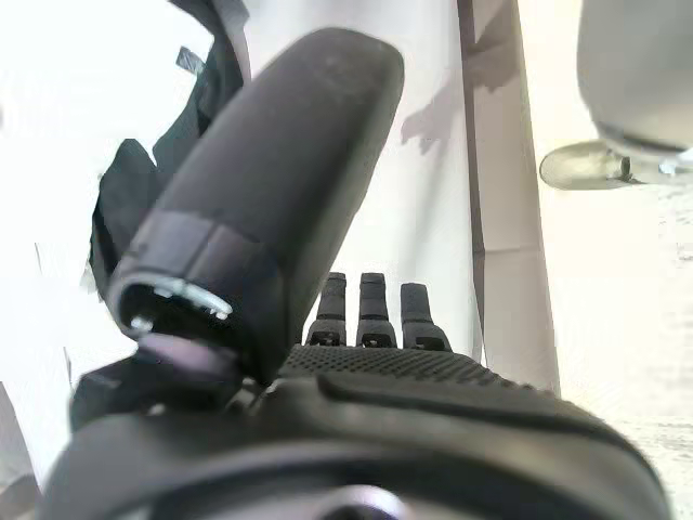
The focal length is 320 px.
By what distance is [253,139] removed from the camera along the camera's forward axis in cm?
6.2

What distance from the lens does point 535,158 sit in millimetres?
377

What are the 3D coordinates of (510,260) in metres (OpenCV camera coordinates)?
(0.239, 0.004, 0.411)

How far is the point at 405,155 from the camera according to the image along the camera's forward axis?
34.6 cm

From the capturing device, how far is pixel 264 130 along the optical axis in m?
0.064

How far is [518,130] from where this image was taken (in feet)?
1.226

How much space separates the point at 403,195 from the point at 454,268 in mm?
109

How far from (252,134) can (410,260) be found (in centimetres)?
33.6

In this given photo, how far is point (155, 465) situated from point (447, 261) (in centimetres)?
38.1

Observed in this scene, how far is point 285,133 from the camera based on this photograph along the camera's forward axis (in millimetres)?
64

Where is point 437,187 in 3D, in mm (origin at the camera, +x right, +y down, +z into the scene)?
(130, -75, 359)

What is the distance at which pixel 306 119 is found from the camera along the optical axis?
0.067 metres

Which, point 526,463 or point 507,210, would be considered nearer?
point 526,463

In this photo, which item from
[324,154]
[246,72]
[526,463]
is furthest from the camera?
[246,72]

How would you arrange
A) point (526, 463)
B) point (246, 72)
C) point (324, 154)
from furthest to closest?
1. point (246, 72)
2. point (324, 154)
3. point (526, 463)

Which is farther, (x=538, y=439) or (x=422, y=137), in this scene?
(x=422, y=137)

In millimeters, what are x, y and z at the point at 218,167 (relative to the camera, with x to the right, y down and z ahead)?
(-18, -16, 59)

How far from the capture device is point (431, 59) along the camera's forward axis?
32.8 centimetres

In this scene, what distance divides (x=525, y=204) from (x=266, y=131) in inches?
16.34

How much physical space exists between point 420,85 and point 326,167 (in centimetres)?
32.3

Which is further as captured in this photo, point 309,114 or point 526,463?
point 309,114

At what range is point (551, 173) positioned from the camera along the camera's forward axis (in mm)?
389
